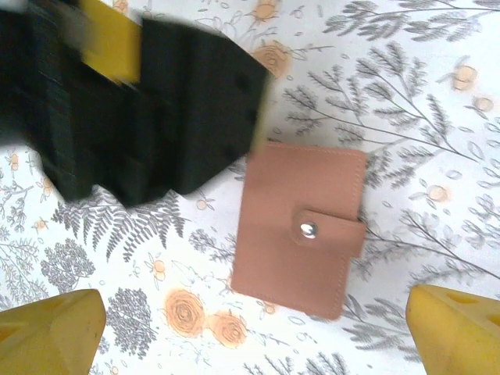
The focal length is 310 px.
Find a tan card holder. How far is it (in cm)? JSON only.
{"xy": [301, 233], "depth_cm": 19.3}
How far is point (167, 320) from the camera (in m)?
0.254
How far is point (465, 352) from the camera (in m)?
0.070
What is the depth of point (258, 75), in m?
0.112
